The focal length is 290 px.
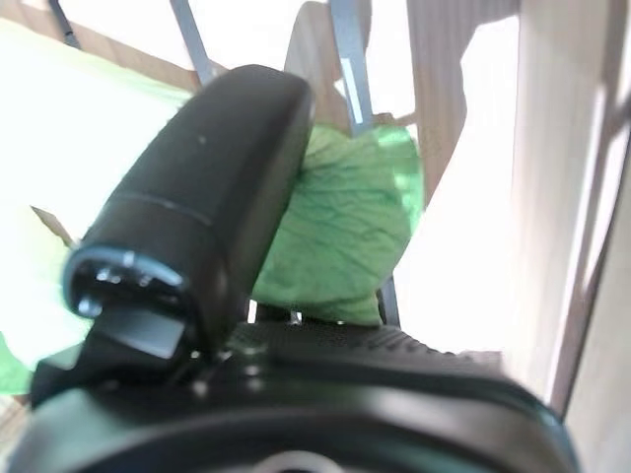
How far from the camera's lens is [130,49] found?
168mm

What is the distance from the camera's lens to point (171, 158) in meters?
0.06

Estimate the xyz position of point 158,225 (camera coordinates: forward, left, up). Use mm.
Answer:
(54, 24, 2)

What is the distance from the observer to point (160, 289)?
0.05 metres

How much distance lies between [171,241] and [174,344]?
17 mm

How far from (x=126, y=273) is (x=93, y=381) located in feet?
0.06

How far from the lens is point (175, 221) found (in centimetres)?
5.5

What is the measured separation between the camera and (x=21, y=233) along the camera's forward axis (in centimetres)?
21.4

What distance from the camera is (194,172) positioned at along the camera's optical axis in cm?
6.1

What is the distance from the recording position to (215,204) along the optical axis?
0.192 ft

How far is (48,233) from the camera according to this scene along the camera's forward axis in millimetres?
218

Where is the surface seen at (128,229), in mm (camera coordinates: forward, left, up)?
(53, 29, 2)

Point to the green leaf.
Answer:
[345, 227]
